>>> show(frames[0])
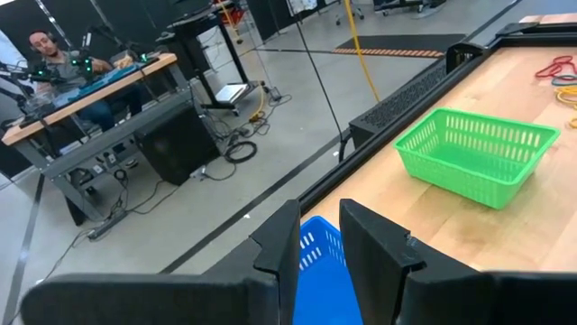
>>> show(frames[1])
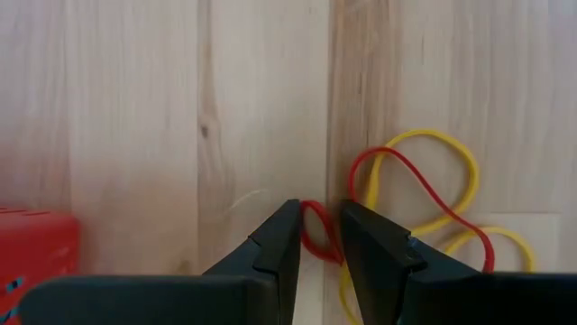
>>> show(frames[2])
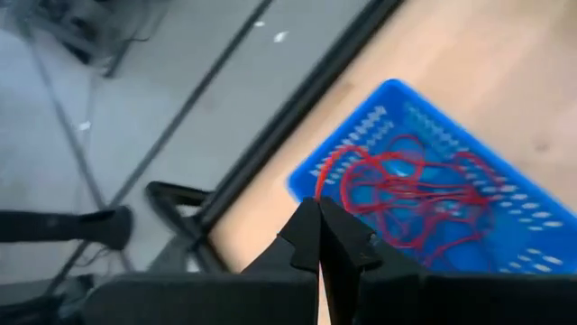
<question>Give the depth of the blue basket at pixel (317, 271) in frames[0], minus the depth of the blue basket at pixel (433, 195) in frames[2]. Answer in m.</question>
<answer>0.12</answer>
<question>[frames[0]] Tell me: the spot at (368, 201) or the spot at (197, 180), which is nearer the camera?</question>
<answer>spot at (368, 201)</answer>
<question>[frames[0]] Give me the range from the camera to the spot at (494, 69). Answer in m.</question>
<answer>0.58</answer>
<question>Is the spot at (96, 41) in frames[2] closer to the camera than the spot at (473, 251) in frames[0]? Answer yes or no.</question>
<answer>No.</answer>
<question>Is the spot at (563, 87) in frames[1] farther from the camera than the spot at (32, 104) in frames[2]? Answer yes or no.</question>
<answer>No.</answer>
